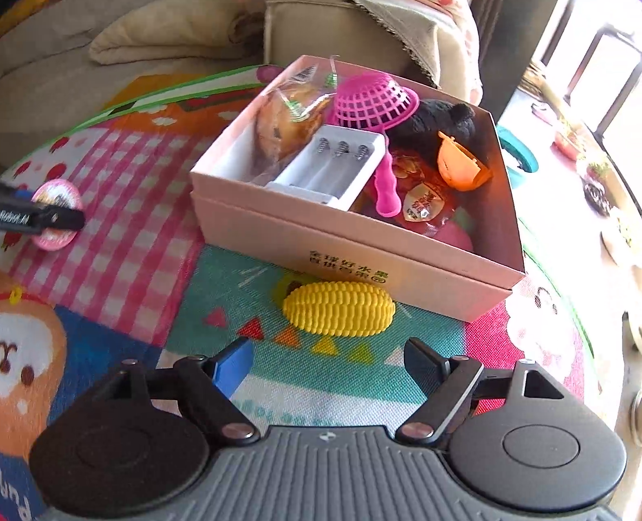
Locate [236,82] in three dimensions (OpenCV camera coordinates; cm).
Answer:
(-10.9, -23.0, 33.2)

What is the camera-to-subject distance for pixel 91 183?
0.737 ft

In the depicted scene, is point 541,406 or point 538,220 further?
point 538,220

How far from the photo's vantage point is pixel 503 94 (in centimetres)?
73.6

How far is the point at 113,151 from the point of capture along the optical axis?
9.80 inches

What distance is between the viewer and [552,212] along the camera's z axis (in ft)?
3.774

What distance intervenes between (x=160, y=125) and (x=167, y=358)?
0.252 metres

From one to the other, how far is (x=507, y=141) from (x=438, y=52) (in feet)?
4.033

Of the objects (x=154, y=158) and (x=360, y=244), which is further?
(x=154, y=158)

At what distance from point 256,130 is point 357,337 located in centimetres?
16.6

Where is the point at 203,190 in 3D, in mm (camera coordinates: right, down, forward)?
(-66, -40, 160)

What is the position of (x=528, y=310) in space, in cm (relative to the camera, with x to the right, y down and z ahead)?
(17.2, 4.0, 20.8)

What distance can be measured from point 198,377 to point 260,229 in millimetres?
110

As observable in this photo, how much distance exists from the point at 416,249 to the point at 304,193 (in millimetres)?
68

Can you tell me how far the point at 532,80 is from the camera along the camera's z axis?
2.099m

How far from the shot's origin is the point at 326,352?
0.179m

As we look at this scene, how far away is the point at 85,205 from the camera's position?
21.2cm

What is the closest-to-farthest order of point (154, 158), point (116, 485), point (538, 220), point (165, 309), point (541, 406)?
point (116, 485) < point (541, 406) < point (165, 309) < point (154, 158) < point (538, 220)

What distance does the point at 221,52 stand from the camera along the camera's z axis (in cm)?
49.7

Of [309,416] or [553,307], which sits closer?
[309,416]

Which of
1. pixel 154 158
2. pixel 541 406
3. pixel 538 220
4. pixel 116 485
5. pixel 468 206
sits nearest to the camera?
pixel 116 485

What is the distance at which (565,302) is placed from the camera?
0.771 feet

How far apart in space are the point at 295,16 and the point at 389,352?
0.381 meters
